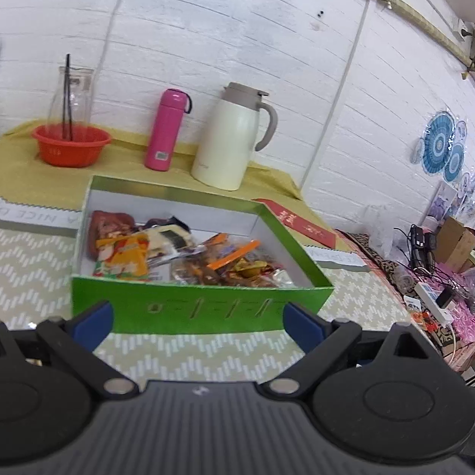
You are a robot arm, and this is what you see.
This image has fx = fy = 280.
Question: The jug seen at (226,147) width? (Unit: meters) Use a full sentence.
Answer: Width-wise, the jug seen at (226,147) comes in at 0.139 m.

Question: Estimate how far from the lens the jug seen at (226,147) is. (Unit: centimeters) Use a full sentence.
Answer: The jug seen at (226,147) lies at roughly 63.1 cm from the camera.

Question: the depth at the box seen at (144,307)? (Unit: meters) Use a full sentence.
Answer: The distance from the camera to the box seen at (144,307) is 0.232 m.

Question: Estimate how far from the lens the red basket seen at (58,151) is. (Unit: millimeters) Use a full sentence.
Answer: The estimated depth of the red basket seen at (58,151) from the camera is 489 mm.

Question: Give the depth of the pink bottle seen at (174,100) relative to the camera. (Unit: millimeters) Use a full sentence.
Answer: Seen from the camera, the pink bottle seen at (174,100) lies at a depth of 585 mm.

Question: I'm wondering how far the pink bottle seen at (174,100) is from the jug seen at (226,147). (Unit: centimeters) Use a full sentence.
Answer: Measured point to point, the jug seen at (226,147) and the pink bottle seen at (174,100) are 16.3 cm apart.

